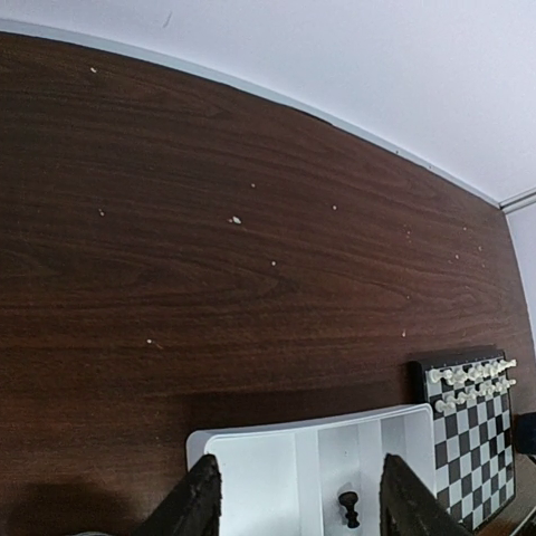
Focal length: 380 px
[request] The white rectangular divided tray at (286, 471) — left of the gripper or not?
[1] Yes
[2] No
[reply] 1
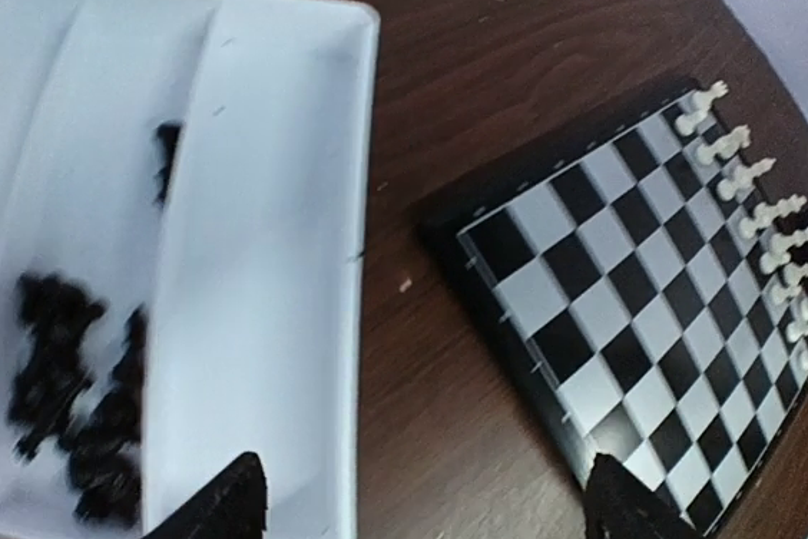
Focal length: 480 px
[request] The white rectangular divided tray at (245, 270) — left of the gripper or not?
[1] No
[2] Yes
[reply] 2
